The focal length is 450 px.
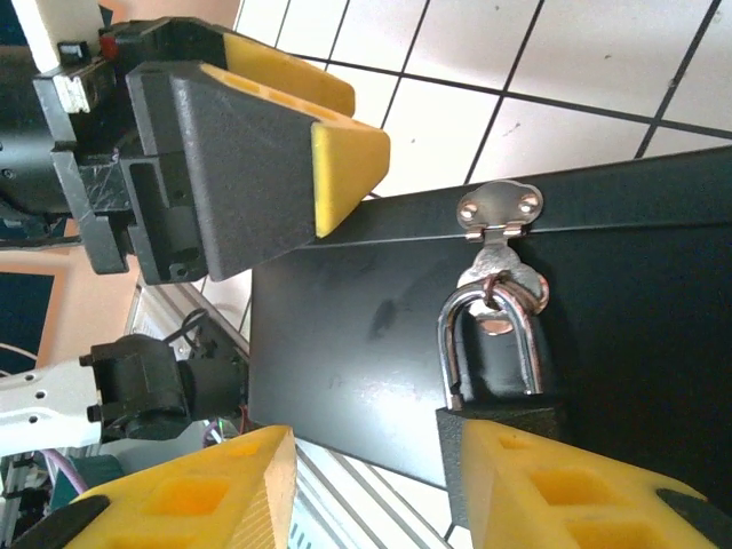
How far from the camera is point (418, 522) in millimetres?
333

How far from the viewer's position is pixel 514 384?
110 millimetres

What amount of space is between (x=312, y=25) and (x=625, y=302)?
0.461 m

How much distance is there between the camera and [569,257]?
104 millimetres

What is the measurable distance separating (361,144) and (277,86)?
0.088 metres

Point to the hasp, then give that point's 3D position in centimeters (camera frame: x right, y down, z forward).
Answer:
(499, 211), at (3.4, -1.7, 11.3)

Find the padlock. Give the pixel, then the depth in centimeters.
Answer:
(448,344), 11.8 centimeters

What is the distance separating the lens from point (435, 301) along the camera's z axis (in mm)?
127

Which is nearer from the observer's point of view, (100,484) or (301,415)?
(301,415)

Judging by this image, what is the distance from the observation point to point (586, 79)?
0.276m

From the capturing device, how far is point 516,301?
105 millimetres

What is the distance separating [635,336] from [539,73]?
0.256 meters

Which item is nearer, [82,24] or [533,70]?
[82,24]

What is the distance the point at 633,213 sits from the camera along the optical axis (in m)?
0.094

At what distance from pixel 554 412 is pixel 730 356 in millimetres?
34

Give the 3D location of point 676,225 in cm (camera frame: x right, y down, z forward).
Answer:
(6.2, -1.1, 8.9)

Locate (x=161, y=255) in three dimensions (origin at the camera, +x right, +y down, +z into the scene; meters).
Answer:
(-0.063, -0.007, 0.138)

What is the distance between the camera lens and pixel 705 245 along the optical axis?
0.086 m

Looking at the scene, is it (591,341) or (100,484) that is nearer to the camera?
(591,341)
